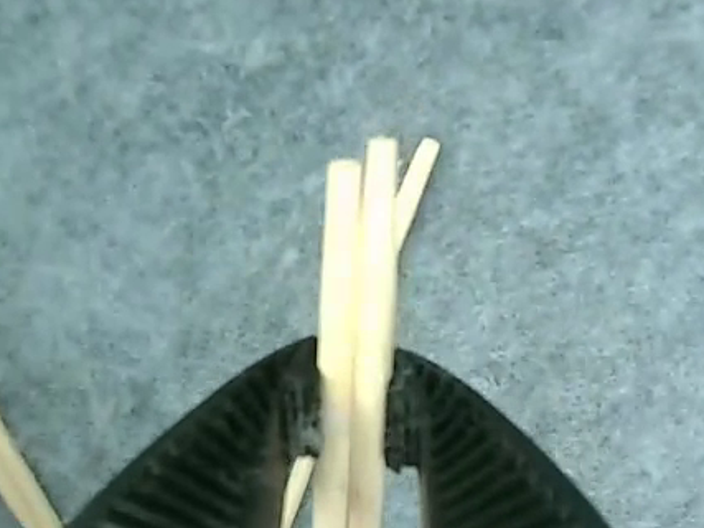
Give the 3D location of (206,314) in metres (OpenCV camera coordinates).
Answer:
(-0.036, 0.013, 0.190)

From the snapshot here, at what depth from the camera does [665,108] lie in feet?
0.517

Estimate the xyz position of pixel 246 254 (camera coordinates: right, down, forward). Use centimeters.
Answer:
(-2.5, -0.2, 18.1)

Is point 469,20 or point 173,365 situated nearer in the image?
point 469,20

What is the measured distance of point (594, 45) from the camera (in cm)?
15.1

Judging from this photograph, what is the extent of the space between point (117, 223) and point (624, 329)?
0.128 m

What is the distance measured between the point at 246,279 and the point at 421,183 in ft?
0.164

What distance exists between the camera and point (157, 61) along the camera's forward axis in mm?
156

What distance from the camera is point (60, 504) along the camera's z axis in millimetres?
228

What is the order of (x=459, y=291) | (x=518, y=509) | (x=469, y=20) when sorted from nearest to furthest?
(x=518, y=509) < (x=469, y=20) < (x=459, y=291)

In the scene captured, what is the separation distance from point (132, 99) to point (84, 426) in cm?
9.8

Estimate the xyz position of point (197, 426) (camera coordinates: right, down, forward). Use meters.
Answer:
(-0.021, 0.022, 0.104)

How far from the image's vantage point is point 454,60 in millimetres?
154

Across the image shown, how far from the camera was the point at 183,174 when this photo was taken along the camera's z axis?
0.556ft

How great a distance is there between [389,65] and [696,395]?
0.405 ft

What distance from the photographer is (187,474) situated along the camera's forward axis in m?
0.096

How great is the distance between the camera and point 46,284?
0.187 m

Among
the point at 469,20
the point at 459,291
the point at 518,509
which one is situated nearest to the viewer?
the point at 518,509

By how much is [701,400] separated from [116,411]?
0.520 feet

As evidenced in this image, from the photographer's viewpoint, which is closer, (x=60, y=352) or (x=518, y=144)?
(x=518, y=144)

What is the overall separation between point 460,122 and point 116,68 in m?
0.074

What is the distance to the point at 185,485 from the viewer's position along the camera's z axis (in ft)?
0.307
